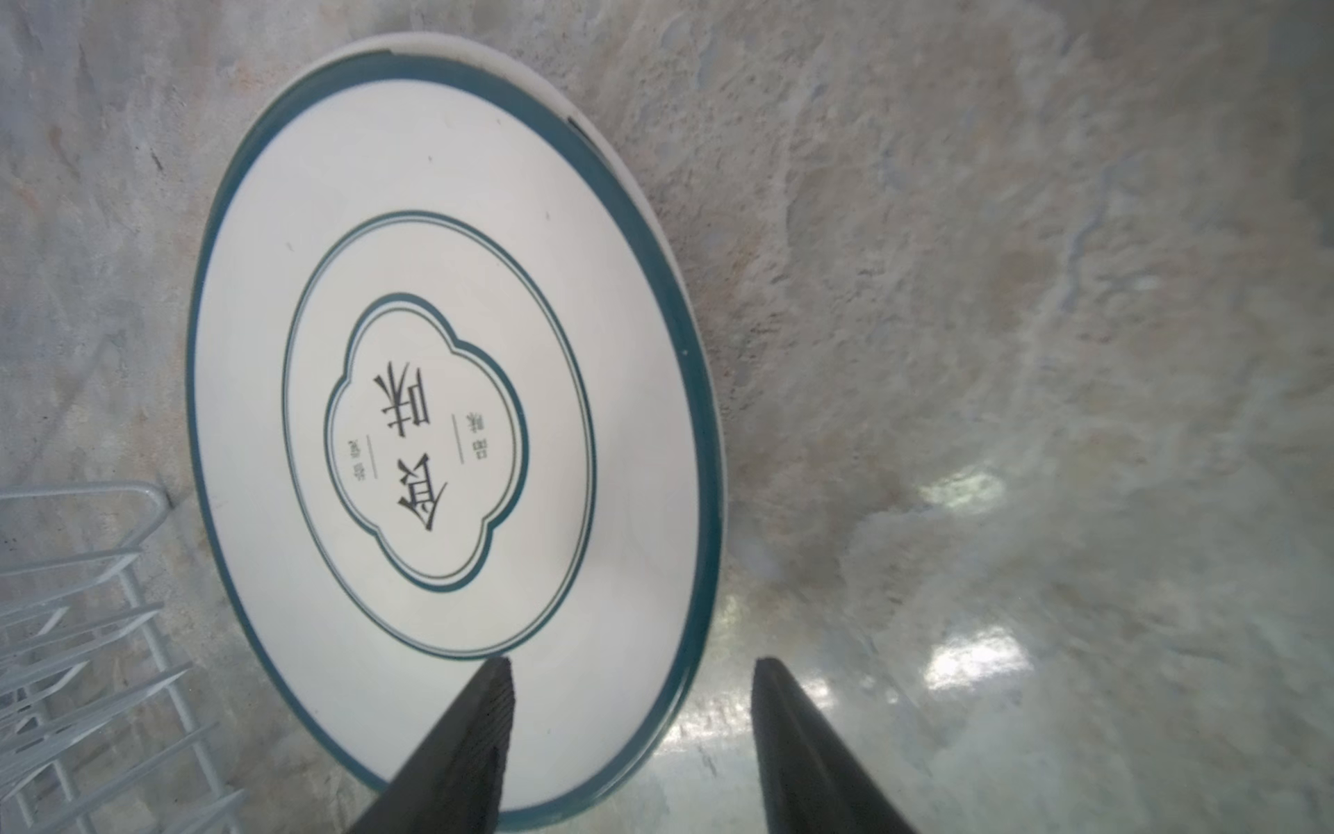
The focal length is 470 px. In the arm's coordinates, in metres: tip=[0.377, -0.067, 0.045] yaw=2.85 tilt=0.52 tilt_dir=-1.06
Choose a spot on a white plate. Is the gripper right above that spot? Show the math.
White plate: pixel (456, 444)
Spot straight below the gripper: (643, 655)
Offset right in the image ≈ -0.057 m
Offset up in the image ≈ 0.039 m
Image right, in the arm's axes = (cos(yaw), sin(yaw)) = (cos(2.85), sin(2.85)) = (-0.958, 0.287)
Image up, in the arm's axes = (-sin(yaw), cos(yaw)) = (-0.287, -0.958)
Move = offset right * image right + offset up * image up = -0.057 * (-0.958, 0.287) + 0.039 * (-0.287, -0.958) = (0.043, -0.054) m
Goal = tip + move = (0.377, -0.067) + (0.043, -0.054) = (0.420, -0.121) m
Distance to move = sqrt(0.043^2 + (-0.054)^2) = 0.069 m
Lined up (within 0.02 m)? 0.069 >= 0.02, so no
